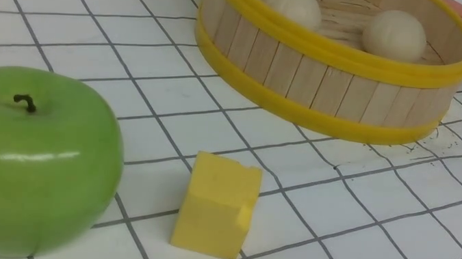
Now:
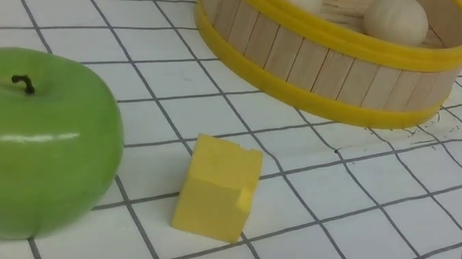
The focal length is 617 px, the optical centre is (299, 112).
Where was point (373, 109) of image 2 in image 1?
[372, 126]
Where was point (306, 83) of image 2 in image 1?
[306, 99]
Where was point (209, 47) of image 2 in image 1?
[208, 63]
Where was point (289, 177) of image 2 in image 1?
[288, 194]
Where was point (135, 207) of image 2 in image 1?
[135, 225]
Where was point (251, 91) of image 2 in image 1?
[251, 107]
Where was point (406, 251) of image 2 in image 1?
out of view
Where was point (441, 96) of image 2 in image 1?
[439, 112]
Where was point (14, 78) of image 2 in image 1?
[15, 98]
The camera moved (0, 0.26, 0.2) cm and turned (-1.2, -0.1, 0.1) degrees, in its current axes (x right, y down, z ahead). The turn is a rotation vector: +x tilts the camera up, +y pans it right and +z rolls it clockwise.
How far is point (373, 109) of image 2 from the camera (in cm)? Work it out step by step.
Match in image 1: (372, 126)
Lens distortion: small
Without the rotation = (372, 126) rotated by (1.2, 0.1, -0.1) degrees = (373, 113)
Shift in y = 113 - 109 = 4 px, too small to triangulate
Depth ~ 42.3 cm
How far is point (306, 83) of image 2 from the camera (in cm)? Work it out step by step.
Match in image 1: (306, 99)
Lens distortion: small
Without the rotation = (306, 99) rotated by (1.2, 0.1, -0.1) degrees = (307, 86)
Shift in y = 86 - 83 = 3 px, too small to triangulate
Depth ~ 41.3 cm
